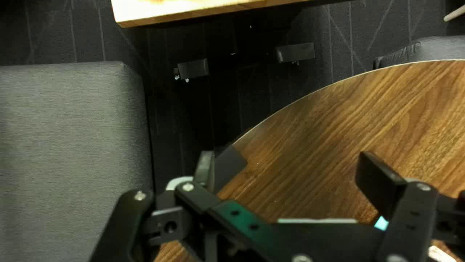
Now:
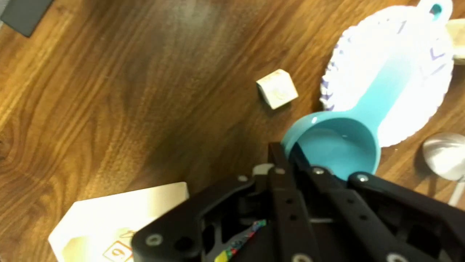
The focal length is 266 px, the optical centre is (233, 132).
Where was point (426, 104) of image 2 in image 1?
out of view
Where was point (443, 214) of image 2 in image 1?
on the gripper
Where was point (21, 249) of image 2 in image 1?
out of view
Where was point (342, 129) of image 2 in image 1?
out of view
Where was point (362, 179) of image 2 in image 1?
on the gripper
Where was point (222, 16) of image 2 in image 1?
hidden
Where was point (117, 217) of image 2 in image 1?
out of view
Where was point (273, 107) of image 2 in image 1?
out of view
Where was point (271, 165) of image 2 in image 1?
on the gripper
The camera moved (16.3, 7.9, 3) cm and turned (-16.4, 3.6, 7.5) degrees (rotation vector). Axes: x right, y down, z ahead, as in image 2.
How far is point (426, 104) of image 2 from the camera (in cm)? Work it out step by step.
In image 1: out of view, so can't triangulate
Depth by eye ≈ 32.5 cm
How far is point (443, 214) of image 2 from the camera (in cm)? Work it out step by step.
In image 1: it moves with the camera, so can't triangulate
Depth by eye ≈ 9.7 cm
